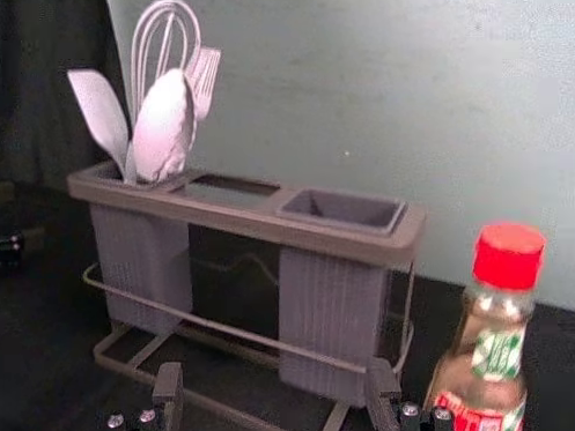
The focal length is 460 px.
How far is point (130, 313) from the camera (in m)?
0.353
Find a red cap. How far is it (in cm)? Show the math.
Position in the image: (509, 246)
Edge pixels: (502, 288), (515, 223)
Size in the image = √((515 − 502)² + (288 − 223)²) = 66 px
Actual size ≈ 3.5 cm
Depth = focal length × actual size / size in the image = 460 × 3.5 / 66 = 24.4 cm
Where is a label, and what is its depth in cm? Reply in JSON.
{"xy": [495, 359], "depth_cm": 24.9}
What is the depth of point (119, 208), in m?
0.312
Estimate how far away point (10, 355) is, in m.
0.389
